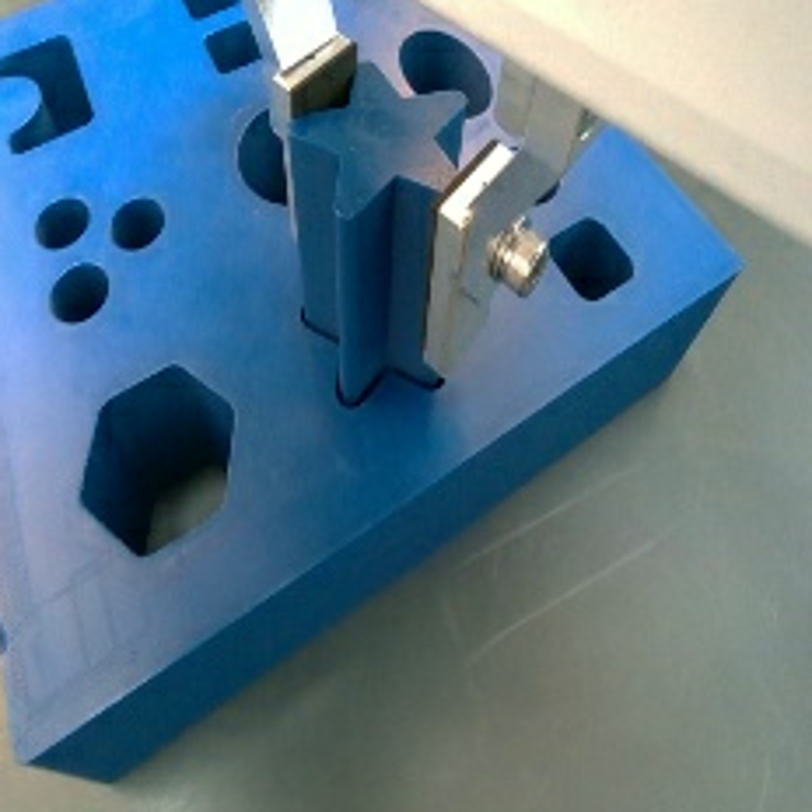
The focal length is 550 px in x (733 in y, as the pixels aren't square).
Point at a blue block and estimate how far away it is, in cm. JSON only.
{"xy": [124, 257], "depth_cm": 17.2}
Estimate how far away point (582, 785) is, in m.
0.16
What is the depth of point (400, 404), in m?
0.15
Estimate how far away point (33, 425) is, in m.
0.15
